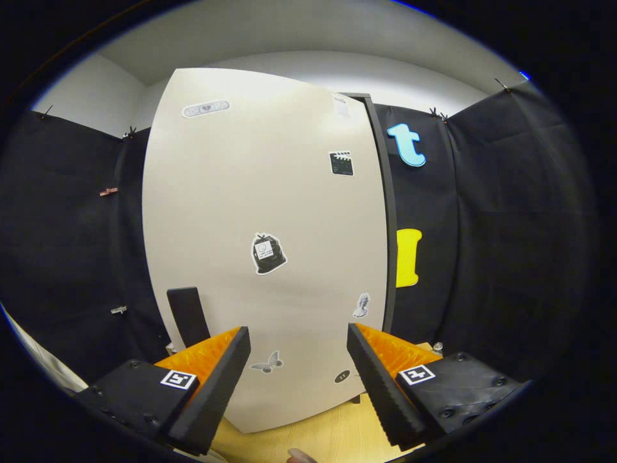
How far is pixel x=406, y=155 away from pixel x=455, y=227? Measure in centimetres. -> 46.0
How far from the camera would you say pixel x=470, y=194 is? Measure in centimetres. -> 77.4
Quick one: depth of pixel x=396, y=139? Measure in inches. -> 33.4
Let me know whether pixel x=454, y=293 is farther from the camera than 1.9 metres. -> no
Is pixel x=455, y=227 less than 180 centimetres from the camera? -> yes
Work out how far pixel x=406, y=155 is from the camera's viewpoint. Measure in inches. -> 33.5
